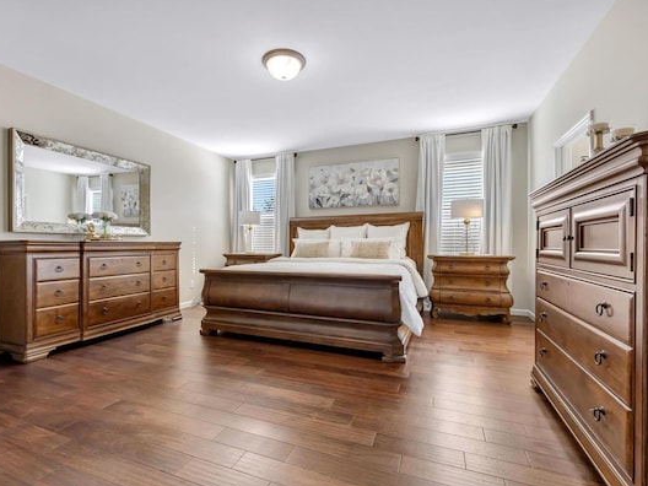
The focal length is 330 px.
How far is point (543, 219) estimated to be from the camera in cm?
213

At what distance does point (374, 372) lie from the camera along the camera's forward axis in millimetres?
2451

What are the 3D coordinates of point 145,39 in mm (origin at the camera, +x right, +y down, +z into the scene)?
(-1394, -1578, 2440)

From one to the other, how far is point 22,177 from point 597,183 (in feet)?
13.6

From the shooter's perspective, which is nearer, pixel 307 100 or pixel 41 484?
pixel 41 484

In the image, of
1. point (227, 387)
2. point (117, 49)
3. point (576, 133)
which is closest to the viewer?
point (227, 387)

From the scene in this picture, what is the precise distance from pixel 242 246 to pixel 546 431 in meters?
4.98

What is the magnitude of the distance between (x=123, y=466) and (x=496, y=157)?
4927mm

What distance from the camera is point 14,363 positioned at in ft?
8.06

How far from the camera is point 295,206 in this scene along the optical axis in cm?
557

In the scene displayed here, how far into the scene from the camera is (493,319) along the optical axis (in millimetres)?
4270

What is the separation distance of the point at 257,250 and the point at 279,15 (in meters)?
4.12

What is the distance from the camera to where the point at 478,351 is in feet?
9.76

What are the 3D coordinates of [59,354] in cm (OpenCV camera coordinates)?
(-234, 98, 271)

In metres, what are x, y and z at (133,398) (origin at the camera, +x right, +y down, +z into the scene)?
(-1.18, 0.96, 1.94)

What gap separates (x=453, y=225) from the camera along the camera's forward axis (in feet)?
15.8

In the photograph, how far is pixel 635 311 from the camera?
3.77ft

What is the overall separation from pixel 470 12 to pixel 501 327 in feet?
10.3

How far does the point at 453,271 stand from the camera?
4.29 m

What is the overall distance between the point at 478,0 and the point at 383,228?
2856 mm

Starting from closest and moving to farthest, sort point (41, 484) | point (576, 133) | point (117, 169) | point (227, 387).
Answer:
1. point (41, 484)
2. point (227, 387)
3. point (576, 133)
4. point (117, 169)

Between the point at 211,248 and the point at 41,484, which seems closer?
the point at 41,484
